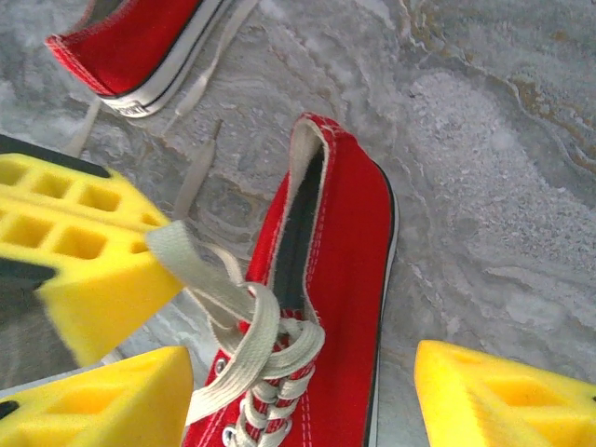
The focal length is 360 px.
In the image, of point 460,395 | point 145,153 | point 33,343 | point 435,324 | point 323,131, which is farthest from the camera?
point 145,153

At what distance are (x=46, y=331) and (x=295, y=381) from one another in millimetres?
86

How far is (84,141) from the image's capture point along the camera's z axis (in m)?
0.298

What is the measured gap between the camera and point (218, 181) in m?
0.248

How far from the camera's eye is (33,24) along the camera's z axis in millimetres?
370

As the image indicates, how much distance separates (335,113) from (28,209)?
0.186 m

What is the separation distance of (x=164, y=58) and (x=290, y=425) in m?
0.250

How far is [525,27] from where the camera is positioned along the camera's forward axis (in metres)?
0.218

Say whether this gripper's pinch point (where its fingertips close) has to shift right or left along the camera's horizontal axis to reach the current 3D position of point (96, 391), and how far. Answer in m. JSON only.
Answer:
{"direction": "left", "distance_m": 0.042}

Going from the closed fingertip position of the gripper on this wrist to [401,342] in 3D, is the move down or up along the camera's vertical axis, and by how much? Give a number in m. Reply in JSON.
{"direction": "down", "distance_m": 0.025}

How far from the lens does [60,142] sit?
1.002 feet

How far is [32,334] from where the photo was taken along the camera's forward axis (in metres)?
0.088

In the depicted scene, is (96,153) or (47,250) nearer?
(47,250)

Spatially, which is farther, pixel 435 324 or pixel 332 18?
pixel 332 18

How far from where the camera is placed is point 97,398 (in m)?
0.073

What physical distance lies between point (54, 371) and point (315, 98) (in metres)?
0.208

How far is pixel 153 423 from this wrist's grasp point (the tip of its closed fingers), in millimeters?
37

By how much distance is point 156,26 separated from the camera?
25.4 centimetres

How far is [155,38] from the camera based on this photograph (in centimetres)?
25.5

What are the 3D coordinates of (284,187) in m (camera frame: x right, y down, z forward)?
(-0.007, -0.016, 0.165)

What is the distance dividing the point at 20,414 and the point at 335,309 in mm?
120

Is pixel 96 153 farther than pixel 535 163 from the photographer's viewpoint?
Yes

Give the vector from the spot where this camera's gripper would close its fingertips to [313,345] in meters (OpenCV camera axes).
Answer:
(0.004, 0.007, 0.034)

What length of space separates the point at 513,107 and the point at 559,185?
5.2cm

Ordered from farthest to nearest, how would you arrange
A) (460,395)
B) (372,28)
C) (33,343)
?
(372,28) → (33,343) → (460,395)

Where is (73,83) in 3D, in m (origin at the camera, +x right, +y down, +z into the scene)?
(-0.204, -0.127, 0.324)

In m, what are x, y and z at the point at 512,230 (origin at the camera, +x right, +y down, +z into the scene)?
(0.110, 0.003, 0.187)
